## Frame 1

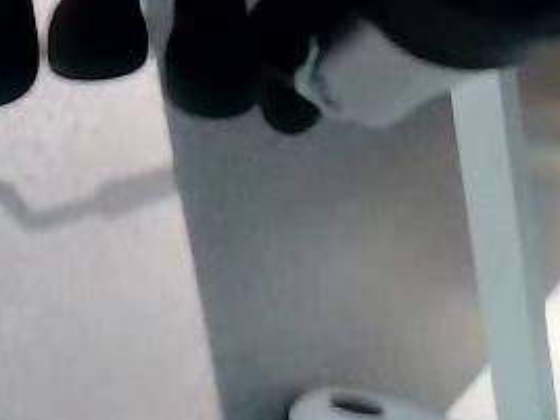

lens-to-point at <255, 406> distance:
565 mm
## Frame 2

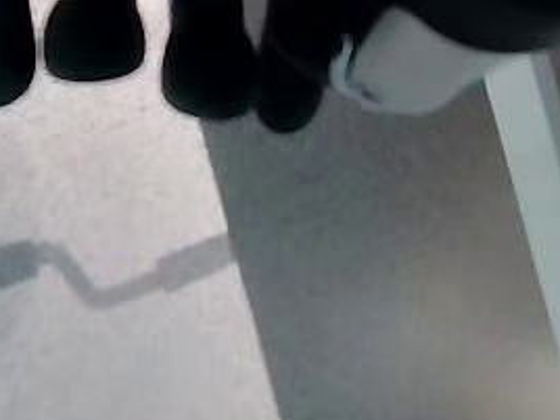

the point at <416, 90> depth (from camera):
98 mm
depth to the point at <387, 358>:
619 mm
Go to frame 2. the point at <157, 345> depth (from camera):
452 mm
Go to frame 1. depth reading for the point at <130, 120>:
466 mm
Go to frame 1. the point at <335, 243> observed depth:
645 mm
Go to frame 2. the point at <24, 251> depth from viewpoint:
390 mm
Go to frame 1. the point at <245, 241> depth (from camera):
556 mm
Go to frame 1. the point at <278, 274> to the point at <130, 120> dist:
203 mm
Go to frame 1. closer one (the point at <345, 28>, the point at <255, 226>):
The point at <345, 28>
